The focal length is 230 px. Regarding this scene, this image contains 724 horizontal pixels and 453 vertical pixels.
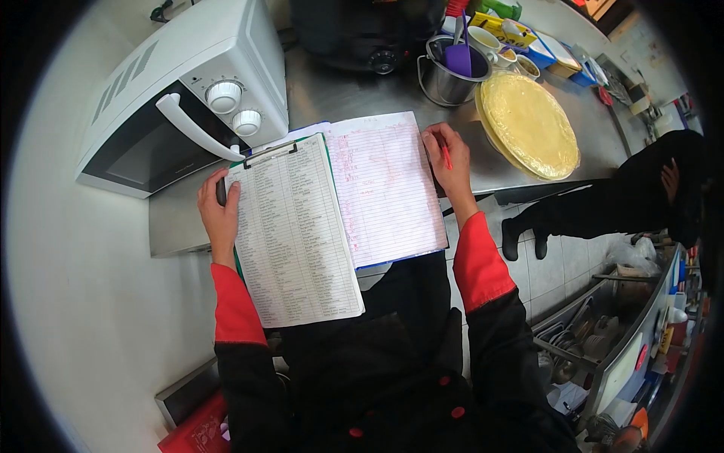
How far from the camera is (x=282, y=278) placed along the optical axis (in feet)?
1.306

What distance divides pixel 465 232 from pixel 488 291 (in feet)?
0.345

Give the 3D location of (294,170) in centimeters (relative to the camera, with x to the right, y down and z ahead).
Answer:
(-12.2, -12.0, 38.9)

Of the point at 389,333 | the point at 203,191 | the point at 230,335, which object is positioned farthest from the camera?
the point at 389,333

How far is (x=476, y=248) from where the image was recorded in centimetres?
33.6

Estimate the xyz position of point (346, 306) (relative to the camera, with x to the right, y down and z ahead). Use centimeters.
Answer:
(-2.8, 11.8, 39.2)

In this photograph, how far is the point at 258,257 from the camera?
399 millimetres

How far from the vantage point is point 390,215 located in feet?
1.314

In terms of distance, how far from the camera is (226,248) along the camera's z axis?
0.360 m

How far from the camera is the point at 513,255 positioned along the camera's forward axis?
118.1 cm

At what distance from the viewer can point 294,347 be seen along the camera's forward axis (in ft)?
1.572

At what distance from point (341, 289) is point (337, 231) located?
0.100 meters

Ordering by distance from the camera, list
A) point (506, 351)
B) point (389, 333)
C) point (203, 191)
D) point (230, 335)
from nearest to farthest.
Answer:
point (506, 351) → point (230, 335) → point (203, 191) → point (389, 333)

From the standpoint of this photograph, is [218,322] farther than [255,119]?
Yes

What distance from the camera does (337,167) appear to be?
396mm

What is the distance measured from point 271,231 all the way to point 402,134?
29.8 centimetres

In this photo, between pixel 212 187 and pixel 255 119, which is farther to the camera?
pixel 212 187

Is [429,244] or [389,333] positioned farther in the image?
[389,333]

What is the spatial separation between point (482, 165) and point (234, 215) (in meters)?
0.497

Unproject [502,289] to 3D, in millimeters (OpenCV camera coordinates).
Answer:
(220, 81, 312)

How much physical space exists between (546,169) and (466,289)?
25.4cm

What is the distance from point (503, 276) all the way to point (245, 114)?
472mm

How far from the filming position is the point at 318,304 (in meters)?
0.397
